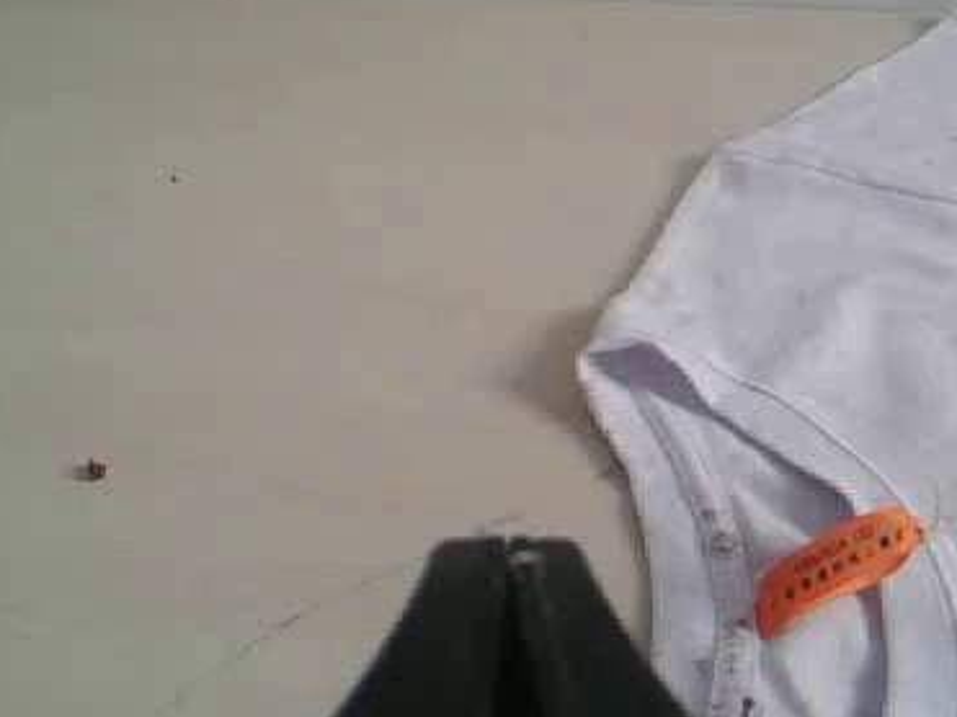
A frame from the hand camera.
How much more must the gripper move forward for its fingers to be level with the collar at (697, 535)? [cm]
21.0
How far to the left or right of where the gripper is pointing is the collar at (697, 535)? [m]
right by 0.054
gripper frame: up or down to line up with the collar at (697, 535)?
down
